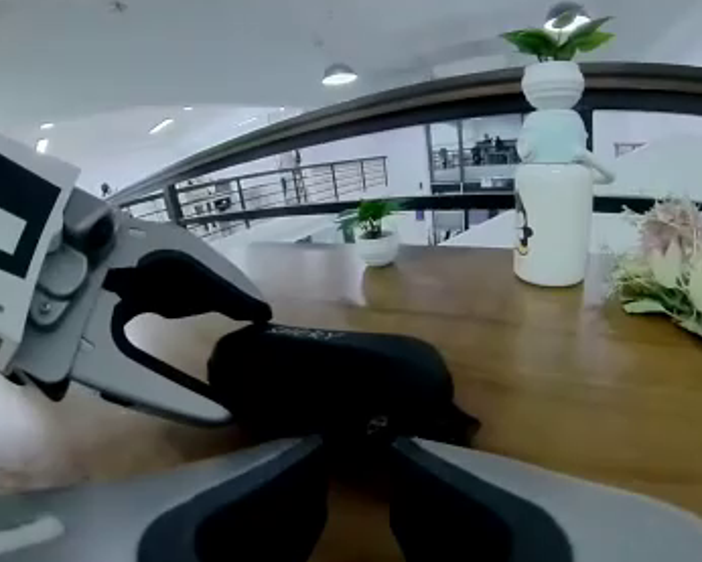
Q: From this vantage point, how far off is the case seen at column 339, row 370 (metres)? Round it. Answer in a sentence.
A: In this image, the depth of the case seen at column 339, row 370 is roughly 0.15 metres.
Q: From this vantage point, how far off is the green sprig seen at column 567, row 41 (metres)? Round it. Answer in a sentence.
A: In this image, the depth of the green sprig seen at column 567, row 41 is roughly 0.20 metres.
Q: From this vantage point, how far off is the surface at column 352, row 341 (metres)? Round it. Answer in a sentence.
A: In this image, the depth of the surface at column 352, row 341 is roughly 0.16 metres.
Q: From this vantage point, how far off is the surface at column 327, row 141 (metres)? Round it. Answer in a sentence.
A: In this image, the depth of the surface at column 327, row 141 is roughly 0.66 metres.
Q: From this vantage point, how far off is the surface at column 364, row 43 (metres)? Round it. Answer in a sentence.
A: In this image, the depth of the surface at column 364, row 43 is roughly 3.83 metres.
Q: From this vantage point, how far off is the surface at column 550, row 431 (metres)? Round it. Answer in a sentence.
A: In this image, the depth of the surface at column 550, row 431 is roughly 0.14 metres.
